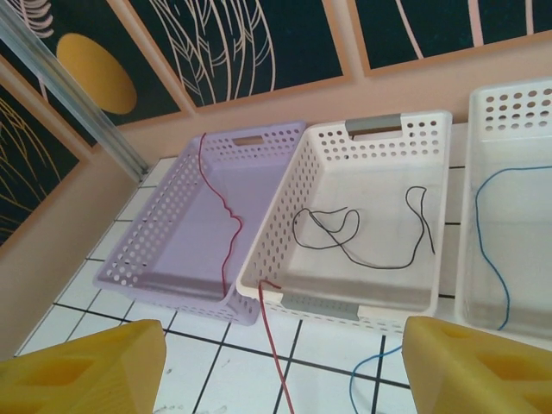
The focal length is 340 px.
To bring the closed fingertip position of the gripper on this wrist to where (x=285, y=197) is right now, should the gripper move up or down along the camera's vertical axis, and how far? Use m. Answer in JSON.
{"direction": "up", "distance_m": 0.052}

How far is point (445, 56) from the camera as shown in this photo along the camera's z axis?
47.2cm

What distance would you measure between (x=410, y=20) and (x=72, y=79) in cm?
68.1

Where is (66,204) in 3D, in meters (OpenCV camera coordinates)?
(-0.460, -0.013, 0.744)

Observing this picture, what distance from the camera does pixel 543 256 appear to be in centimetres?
35.2

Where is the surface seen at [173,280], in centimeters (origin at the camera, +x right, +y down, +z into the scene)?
(-16.4, 11.3, 54.8)

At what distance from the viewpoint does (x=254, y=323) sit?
440 mm

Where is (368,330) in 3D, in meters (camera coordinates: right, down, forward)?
(0.102, 0.132, 0.372)

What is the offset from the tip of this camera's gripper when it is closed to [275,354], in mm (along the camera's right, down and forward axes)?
(-2, 125, 285)

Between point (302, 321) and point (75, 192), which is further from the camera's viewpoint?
point (75, 192)

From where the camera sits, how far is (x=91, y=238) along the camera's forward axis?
0.79 meters

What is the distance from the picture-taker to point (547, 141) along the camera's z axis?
43.8 cm

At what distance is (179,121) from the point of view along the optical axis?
734mm

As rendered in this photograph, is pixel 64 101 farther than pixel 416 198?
Yes

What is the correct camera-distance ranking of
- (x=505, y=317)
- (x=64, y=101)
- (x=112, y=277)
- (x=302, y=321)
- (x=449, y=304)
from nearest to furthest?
(x=505, y=317)
(x=449, y=304)
(x=302, y=321)
(x=112, y=277)
(x=64, y=101)

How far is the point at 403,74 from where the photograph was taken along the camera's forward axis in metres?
0.51

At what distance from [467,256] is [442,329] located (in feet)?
0.91

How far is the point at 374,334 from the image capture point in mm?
372

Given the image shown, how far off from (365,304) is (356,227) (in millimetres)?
116

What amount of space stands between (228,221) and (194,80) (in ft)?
0.91

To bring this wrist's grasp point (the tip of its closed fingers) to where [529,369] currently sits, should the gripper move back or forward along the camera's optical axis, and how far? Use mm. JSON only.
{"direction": "back", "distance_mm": 26}

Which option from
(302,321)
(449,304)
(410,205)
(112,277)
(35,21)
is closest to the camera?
(449,304)

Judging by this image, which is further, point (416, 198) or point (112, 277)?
point (112, 277)

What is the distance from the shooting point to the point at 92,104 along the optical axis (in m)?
0.77

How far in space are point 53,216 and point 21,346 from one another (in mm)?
260

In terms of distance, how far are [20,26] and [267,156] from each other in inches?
21.23

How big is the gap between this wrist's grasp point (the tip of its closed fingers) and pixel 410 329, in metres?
0.03
